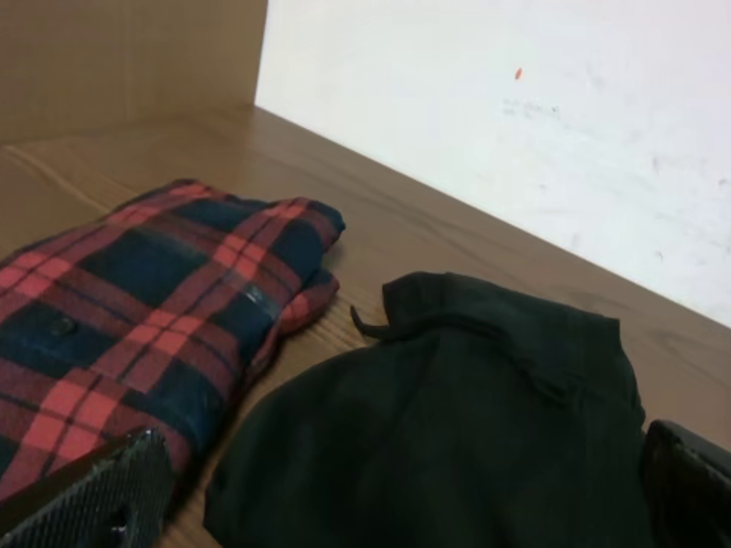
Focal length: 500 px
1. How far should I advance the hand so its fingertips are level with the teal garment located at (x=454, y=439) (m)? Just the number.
0.118
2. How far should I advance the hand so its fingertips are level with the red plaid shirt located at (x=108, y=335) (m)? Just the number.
0.130
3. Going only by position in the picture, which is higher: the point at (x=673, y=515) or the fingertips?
the fingertips
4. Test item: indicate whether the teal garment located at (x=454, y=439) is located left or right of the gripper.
right
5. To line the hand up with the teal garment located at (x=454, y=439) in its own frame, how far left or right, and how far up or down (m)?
right 0.031 / down 0.113
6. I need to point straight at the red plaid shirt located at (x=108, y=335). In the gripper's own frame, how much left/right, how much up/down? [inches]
left 5.4 / down 2.3
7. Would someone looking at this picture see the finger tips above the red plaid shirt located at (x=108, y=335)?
no
